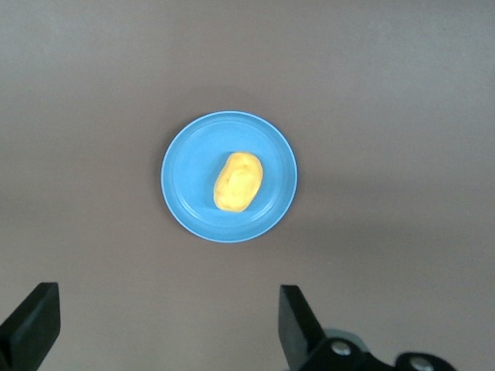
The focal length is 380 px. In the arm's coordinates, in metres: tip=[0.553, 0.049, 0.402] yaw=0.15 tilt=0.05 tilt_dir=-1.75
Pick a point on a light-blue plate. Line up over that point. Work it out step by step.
Light-blue plate: at (198, 153)
Where the gripper would land: (192, 153)
Offset right in the image ≈ 0.009 m
Offset up in the image ≈ 0.001 m
Image right, in the arm's axes = (cos(yaw), sin(yaw)) = (cos(0.15), sin(0.15)) = (0.989, 0.149)
Image up, in the arm's axes = (-sin(yaw), cos(yaw)) = (-0.149, 0.989)
Move = offset right × image right + offset up × image up = 0.009 × (0.989, 0.149) + 0.001 × (-0.149, 0.989) = (0.009, 0.002) m
New position = tip + move = (0.553, 0.049) + (0.009, 0.002) = (0.562, 0.051) m
Length of the move = √(0.009² + 0.002²) = 0.009 m
Already lined up (within 0.02 m)? 0.009 < 0.02, so yes
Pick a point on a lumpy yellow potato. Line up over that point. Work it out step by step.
Lumpy yellow potato: at (237, 186)
Where the gripper would land: (192, 153)
Offset right in the image ≈ 0.063 m
Offset up in the image ≈ -0.041 m
Image right, in the arm's axes = (cos(yaw), sin(yaw)) = (cos(0.15), sin(0.15)) = (0.989, 0.149)
Image up, in the arm's axes = (-sin(yaw), cos(yaw)) = (-0.149, 0.989)
Move = offset right × image right + offset up × image up = 0.063 × (0.989, 0.149) + (-0.041) × (-0.149, 0.989) = (0.068, -0.031) m
New position = tip + move = (0.553, 0.049) + (0.068, -0.031) = (0.621, 0.018) m
Length of the move = √(0.068² + (-0.031)²) = 0.075 m
Already lined up (within 0.02 m)? 0.075 ≥ 0.02, so no
